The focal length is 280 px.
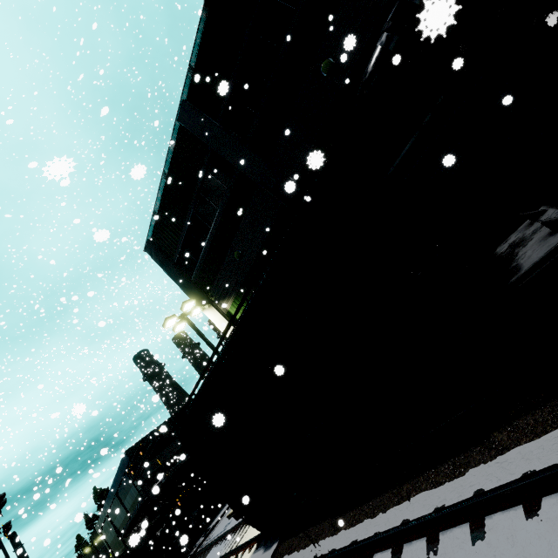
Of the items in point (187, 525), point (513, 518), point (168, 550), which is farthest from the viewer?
point (168, 550)

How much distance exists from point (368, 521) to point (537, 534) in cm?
381

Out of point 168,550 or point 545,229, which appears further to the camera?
point 168,550

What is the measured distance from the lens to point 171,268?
16.5 metres

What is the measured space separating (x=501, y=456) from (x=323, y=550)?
4.73m

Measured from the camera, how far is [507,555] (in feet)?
9.74

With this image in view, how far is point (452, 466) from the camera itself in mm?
4840

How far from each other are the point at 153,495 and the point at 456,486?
30668 mm

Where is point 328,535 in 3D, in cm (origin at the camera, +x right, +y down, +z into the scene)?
(119, 619, 673)

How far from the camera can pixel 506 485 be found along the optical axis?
131 inches

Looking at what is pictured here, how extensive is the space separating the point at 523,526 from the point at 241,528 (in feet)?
53.9

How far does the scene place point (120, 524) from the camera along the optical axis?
36.8 metres

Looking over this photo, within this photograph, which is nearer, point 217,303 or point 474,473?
point 474,473

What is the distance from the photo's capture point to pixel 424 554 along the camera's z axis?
3.87m

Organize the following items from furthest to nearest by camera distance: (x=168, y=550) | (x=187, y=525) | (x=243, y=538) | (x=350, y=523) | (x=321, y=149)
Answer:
(x=168, y=550)
(x=187, y=525)
(x=243, y=538)
(x=321, y=149)
(x=350, y=523)

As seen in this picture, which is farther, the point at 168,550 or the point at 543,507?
the point at 168,550

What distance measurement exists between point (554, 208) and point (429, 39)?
5.31m

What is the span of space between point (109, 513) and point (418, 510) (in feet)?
168

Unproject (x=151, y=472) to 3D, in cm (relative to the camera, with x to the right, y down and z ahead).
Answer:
(-1299, 1973, 2838)

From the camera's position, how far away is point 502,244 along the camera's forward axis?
6.16m

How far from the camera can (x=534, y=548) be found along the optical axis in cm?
281

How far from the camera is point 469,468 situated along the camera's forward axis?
178 inches

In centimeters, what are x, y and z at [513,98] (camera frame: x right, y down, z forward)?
(619, -477, 735)
